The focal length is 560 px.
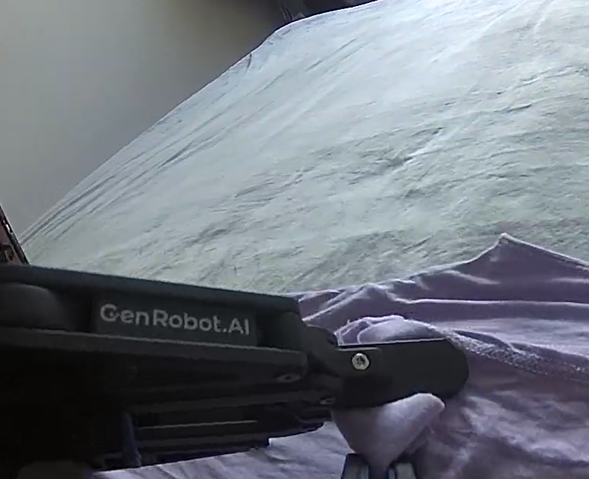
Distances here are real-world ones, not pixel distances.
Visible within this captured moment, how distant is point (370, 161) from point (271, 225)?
0.322 ft

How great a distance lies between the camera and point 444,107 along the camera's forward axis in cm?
49.6

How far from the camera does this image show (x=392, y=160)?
440mm

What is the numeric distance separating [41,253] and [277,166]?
1.639ft

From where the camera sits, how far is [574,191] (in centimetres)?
28.4

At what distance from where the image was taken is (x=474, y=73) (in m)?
0.55

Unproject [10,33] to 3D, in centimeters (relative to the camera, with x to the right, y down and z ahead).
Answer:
(-98.6, -73.5, 167.9)

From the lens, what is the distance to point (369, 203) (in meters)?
0.39

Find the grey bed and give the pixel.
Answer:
[522, 116]

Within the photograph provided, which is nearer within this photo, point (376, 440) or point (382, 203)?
point (376, 440)

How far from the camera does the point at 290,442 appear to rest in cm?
21.3

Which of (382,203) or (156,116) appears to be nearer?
(382,203)

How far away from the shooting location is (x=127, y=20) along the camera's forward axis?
2.06 metres

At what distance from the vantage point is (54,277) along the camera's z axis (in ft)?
0.36

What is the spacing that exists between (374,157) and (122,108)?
5.789ft

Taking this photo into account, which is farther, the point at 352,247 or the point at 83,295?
the point at 352,247

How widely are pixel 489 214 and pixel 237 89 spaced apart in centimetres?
100.8

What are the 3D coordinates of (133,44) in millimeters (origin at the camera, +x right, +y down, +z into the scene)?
(-644, -778, 2073)
